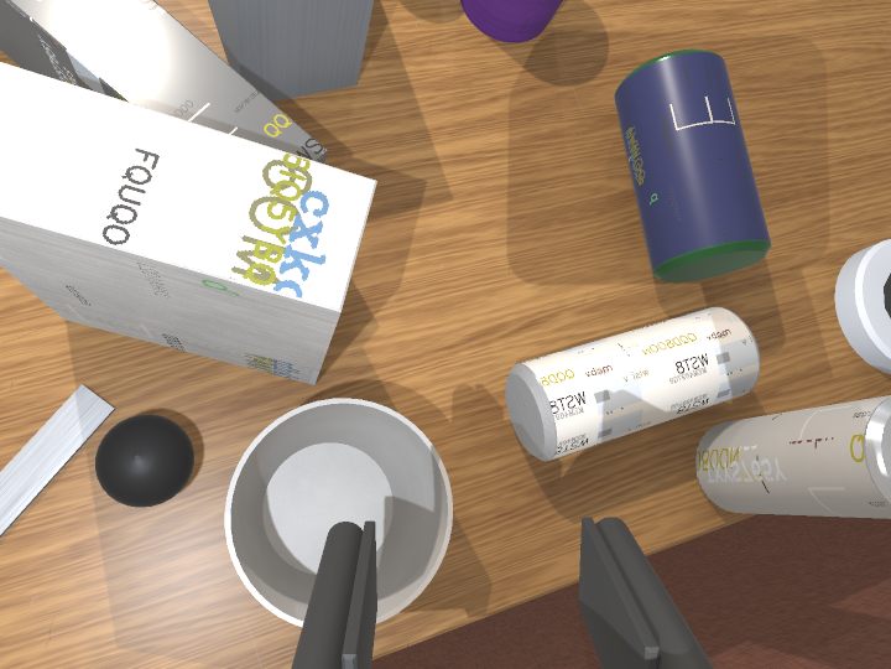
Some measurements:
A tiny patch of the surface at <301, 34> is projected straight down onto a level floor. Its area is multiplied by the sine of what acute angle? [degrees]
0
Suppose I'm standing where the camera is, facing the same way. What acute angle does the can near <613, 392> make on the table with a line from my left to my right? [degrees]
18
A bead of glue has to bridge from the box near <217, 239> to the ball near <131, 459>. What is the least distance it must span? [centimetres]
3.6
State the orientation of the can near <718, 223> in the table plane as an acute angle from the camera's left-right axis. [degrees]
81
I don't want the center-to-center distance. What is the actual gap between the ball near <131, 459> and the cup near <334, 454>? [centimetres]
2.8
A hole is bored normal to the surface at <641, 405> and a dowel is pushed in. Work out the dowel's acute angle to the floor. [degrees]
58
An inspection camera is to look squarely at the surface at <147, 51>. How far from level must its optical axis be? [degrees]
90
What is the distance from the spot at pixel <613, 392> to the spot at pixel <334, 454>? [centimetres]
14.7
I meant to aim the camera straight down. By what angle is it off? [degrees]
18
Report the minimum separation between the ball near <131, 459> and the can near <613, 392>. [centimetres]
16.3
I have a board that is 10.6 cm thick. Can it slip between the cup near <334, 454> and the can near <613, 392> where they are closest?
No.
